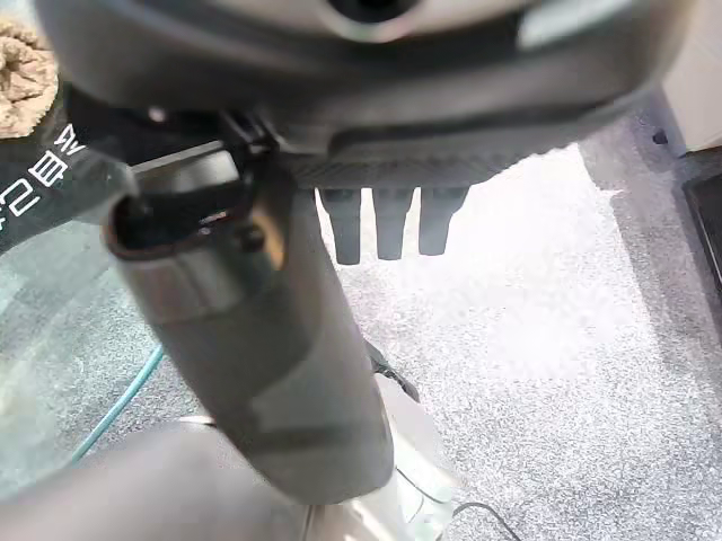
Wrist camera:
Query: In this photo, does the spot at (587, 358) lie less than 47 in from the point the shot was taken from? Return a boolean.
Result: True
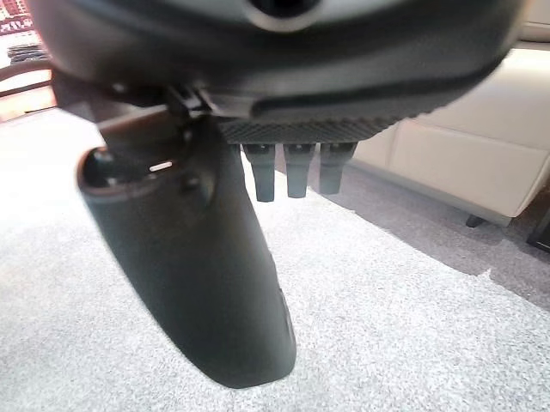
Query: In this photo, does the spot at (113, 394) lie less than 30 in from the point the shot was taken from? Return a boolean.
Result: True
